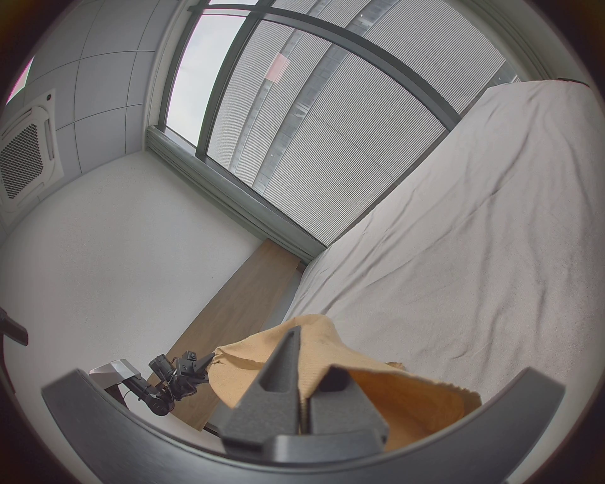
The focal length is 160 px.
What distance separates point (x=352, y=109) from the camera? Approx. 87.4 cm
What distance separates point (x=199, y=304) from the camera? Approx. 98.1 cm
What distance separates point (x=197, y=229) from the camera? Approx. 130.8 cm
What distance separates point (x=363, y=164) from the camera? Approx. 104.6 cm
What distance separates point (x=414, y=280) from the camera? Approx. 37.2 cm
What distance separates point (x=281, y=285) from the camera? Approx. 131.3 cm
